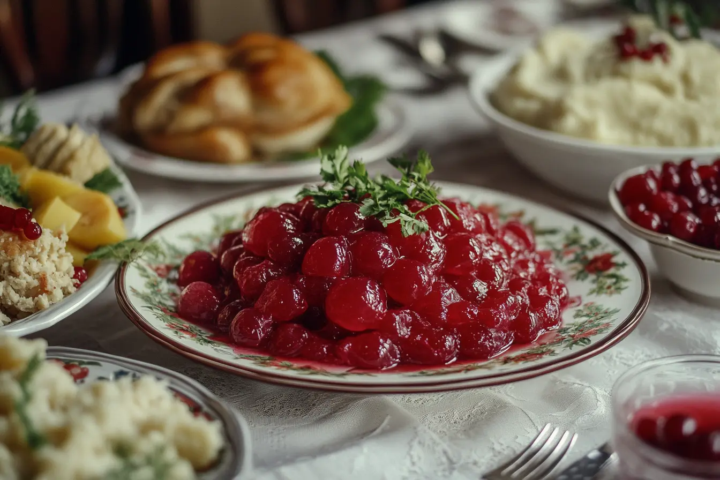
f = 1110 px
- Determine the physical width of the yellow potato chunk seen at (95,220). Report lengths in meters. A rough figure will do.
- 0.03 metres.
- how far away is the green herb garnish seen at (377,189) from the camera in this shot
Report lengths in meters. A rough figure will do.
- 0.56 metres.
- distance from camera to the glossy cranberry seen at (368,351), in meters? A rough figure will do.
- 0.52 metres.
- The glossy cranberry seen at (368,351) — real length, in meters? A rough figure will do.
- 0.03 metres.
